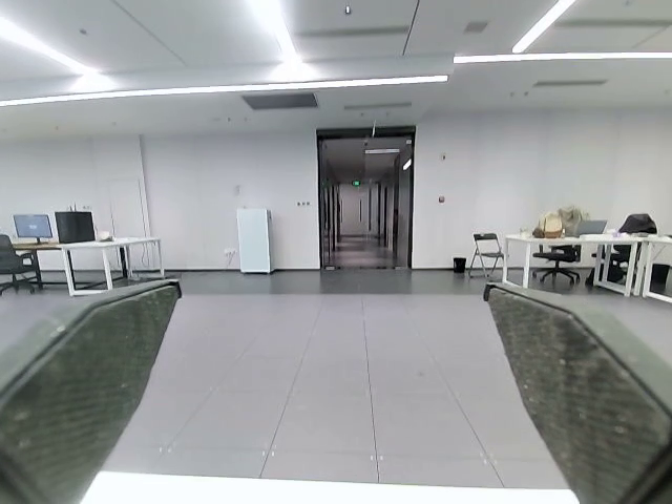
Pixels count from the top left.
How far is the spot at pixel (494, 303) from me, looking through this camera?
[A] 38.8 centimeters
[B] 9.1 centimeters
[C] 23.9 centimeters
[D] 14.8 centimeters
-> B
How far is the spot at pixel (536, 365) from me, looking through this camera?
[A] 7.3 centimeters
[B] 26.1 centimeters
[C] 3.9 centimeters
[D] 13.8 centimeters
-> A
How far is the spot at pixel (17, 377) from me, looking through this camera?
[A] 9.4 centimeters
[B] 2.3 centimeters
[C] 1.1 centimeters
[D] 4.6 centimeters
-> D
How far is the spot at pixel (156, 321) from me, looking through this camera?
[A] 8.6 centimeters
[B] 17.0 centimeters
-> A
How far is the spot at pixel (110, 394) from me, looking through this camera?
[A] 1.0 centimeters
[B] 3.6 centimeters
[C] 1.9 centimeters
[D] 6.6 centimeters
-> D
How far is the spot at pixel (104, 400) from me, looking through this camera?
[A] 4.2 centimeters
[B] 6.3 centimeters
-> B
